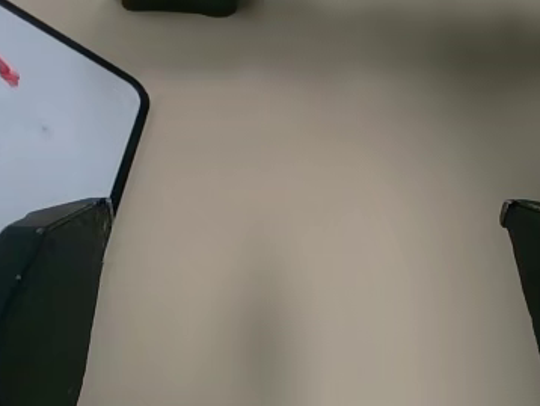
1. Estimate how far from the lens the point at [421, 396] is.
Its depth is about 200 millimeters.
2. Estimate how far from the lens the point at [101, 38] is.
Its depth is about 297 millimeters.
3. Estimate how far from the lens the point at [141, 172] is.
Its depth is about 240 millimeters.
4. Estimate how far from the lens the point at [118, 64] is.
Its depth is about 283 millimeters.
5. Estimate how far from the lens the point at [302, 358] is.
Its depth is about 203 millimeters.
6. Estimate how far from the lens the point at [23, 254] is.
Its depth is about 71 millimeters.
